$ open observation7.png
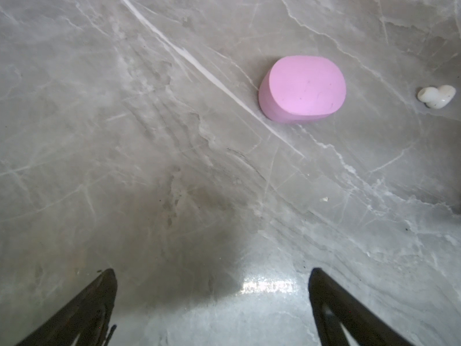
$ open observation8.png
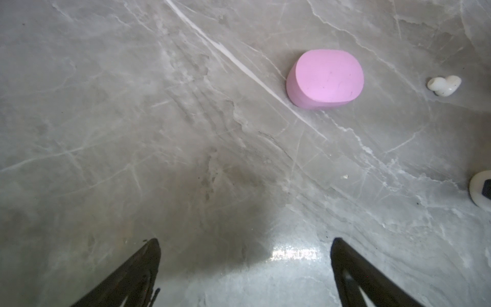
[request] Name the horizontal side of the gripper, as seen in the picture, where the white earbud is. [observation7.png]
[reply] right
